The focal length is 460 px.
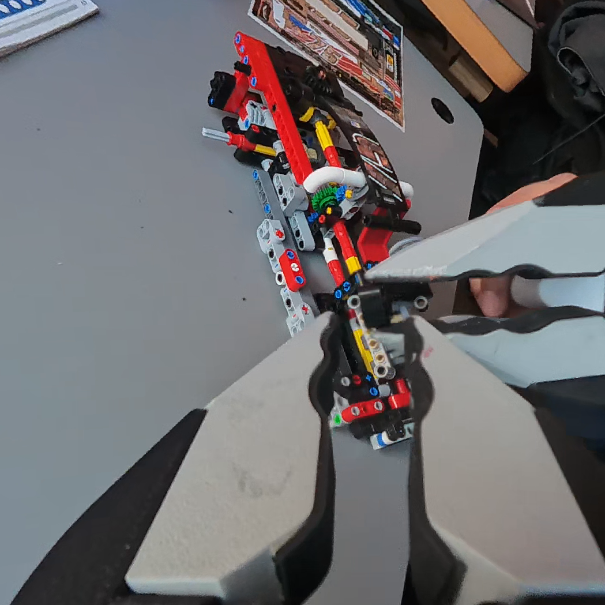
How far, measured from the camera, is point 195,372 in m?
0.226

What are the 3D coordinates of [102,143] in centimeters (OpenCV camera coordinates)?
(-9.8, -7.7, 26.9)

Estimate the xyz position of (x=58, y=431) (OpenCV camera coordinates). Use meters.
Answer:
(-0.090, 0.051, 0.187)

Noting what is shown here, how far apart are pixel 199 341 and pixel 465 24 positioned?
0.506 meters

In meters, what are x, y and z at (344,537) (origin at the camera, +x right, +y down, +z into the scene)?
(0.021, 0.118, 0.217)

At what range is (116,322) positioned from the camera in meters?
0.221

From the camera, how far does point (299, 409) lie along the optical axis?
3.70 inches

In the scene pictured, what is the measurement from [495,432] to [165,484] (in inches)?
2.36

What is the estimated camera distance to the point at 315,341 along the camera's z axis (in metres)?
0.117

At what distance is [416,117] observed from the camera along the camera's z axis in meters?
0.491

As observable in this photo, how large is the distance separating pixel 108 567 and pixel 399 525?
0.207 metres

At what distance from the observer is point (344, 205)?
28.8 cm

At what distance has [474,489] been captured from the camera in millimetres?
70

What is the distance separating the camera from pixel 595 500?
6.5 centimetres

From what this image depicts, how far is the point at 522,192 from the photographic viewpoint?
213 millimetres
